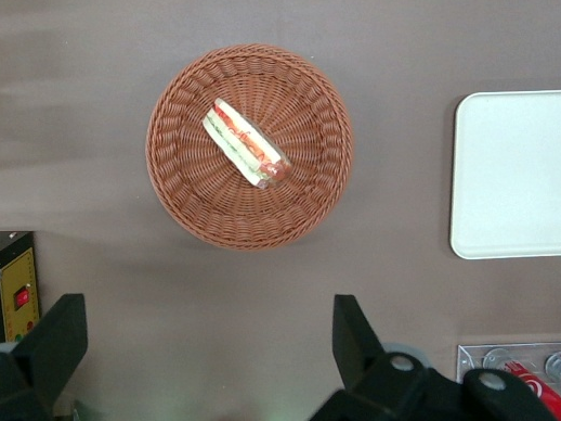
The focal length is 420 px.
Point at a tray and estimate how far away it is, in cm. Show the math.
Pixel: (519, 201)
Opposite edges: (519, 92), (519, 256)
Apparent size = 256 − 92 = 164 px
Actual size ≈ 25.3 cm
Distance from the camera = focal length × actual size ÷ apparent size = 420 × 25.3 ÷ 164 = 64.8 cm
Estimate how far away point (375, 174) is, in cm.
63.4
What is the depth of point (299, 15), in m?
0.595
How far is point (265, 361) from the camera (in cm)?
67.4
